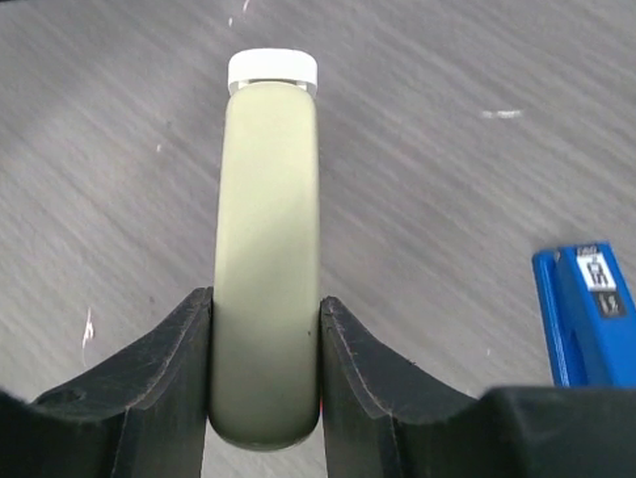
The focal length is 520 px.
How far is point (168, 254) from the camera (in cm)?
32.5
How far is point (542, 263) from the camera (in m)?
0.290
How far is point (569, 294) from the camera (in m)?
0.268
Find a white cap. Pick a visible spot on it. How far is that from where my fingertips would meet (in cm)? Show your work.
Where the fingertips would meet: at (265, 305), depth ≈ 14.9 cm
White cap: at (251, 66), depth ≈ 15.6 cm
Forward = object depth - fingertip depth = 15.6 - 14.9 = 0.7 cm
Right of the fingertips ≈ -0.4 cm
Down from the fingertips ≈ -7.2 cm
Total distance = √(forward² + right² + down²) = √(0.7² + (-0.4)² + (-7.2)²) = 7.2 cm
